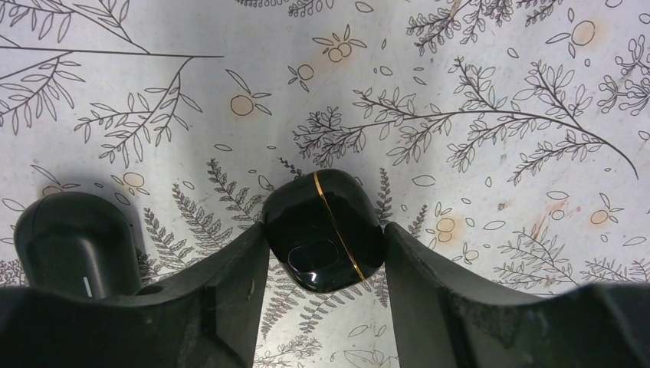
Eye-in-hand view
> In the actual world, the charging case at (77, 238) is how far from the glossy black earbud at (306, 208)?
8.6 cm
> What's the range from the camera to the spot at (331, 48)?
12.2 cm
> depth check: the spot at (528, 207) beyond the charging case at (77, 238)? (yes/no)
yes
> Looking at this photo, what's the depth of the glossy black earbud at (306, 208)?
12.8 cm
